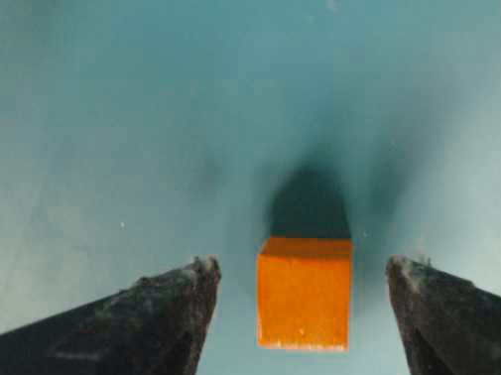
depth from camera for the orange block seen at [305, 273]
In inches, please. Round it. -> 7
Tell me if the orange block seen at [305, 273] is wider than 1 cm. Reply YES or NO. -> YES
